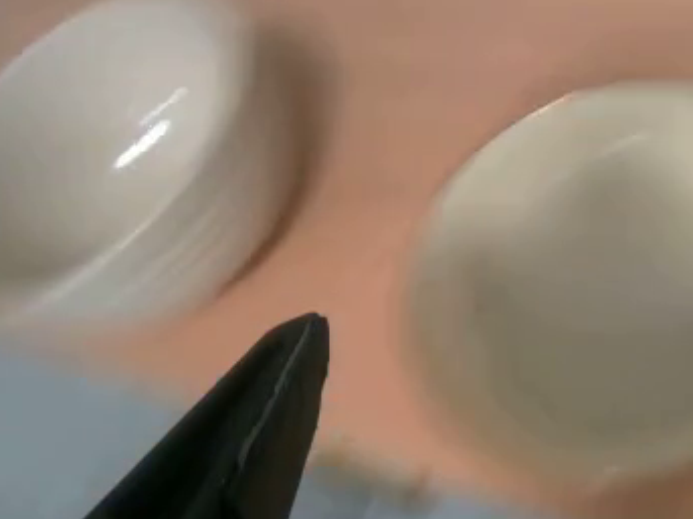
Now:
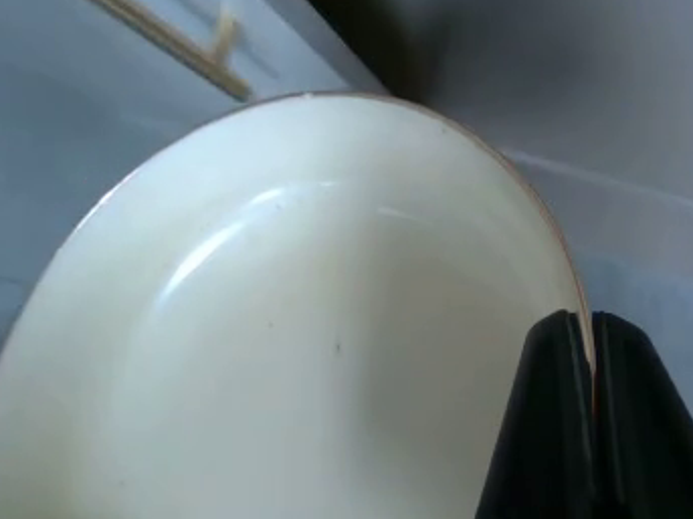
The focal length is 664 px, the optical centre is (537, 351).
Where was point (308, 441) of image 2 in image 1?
out of view
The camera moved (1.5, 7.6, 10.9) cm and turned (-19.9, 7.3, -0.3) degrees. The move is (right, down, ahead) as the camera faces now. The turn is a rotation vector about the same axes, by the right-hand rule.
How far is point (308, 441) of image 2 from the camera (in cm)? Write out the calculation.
Match in image 1: out of view, so can't triangulate
Depth: about 16.2 cm
